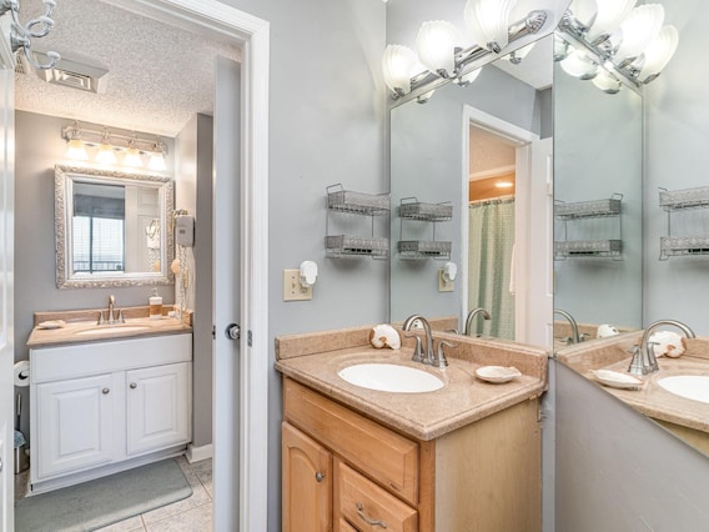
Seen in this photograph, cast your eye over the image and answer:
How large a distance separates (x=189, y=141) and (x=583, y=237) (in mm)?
2534

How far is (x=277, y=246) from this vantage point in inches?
56.9

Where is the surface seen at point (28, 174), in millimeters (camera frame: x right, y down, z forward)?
(-2111, -594, 2491)

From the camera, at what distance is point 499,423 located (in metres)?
1.02

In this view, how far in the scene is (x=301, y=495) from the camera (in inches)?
50.6

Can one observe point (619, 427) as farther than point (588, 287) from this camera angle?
No

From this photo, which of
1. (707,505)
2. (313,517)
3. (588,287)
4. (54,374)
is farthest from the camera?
(54,374)

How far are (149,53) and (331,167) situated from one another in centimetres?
111

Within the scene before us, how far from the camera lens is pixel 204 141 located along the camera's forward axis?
2.49m

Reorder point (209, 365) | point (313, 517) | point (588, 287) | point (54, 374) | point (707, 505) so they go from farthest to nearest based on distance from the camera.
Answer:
1. point (209, 365)
2. point (54, 374)
3. point (313, 517)
4. point (588, 287)
5. point (707, 505)

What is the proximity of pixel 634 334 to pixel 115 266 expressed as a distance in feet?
9.92

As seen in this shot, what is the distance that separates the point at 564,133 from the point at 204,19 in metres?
1.23

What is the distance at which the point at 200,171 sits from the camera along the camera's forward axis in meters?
2.45

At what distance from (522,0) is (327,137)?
82 centimetres

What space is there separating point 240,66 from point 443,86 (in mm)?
827

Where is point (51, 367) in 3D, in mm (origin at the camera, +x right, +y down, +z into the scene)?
(-1656, 557, 2105)

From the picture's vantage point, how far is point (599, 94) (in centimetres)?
97

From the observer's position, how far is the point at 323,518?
45.7 inches

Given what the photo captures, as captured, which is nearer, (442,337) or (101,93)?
(442,337)

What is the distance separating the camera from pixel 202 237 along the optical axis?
2503mm

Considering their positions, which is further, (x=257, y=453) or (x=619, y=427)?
(x=257, y=453)

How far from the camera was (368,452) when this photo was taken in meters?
0.99

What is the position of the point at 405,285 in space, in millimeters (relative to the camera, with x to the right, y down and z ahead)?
(230, 88, 1705)
